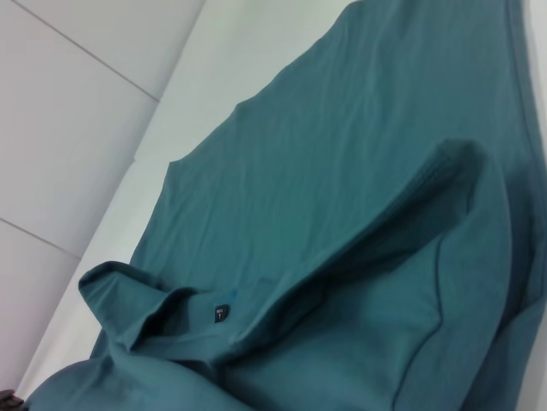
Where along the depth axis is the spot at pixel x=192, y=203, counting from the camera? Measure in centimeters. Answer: Depth: 61.1 cm.
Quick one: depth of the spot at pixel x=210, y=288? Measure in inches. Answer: About 18.0 in.
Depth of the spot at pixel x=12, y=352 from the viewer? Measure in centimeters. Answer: Its depth is about 93.5 cm.
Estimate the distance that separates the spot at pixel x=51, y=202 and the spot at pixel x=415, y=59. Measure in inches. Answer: About 32.8 in, straight-line.
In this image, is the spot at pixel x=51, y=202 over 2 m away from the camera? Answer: nope
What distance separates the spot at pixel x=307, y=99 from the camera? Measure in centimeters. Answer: That's 49.8 cm.
